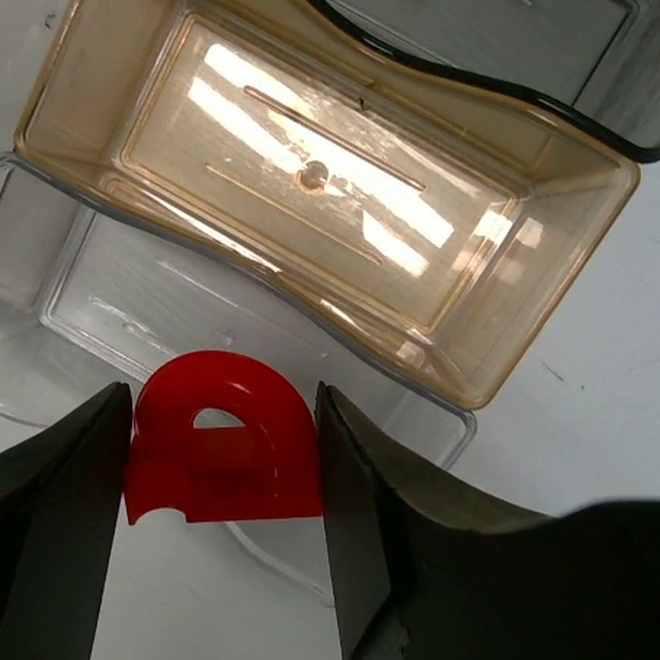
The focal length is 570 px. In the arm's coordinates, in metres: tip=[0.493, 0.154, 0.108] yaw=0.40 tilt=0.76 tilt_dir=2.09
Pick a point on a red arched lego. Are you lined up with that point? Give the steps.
Red arched lego: pixel (256, 470)
Where the gripper would land if it went straight down: (224, 397)
Error right in the image ~ 0.009 m
Error up in the image ~ -0.017 m
Image right, in the arm's axes = (cos(yaw), sin(yaw)) = (cos(0.40), sin(0.40)) = (0.921, 0.389)
Image up, in the arm's axes = (-sin(yaw), cos(yaw)) = (-0.389, 0.921)
Move = error right * image right + error up * image up = 0.009 * (0.921, 0.389) + (-0.017) * (-0.389, 0.921) = (0.015, -0.012) m
New position = tip + move = (0.493, 0.154) + (0.015, -0.012) = (0.508, 0.142) m
Length of the move = sqrt(0.015**2 + (-0.012)**2) = 0.019 m
Lined up (within 0.02 m)? 0.019 < 0.02, so yes
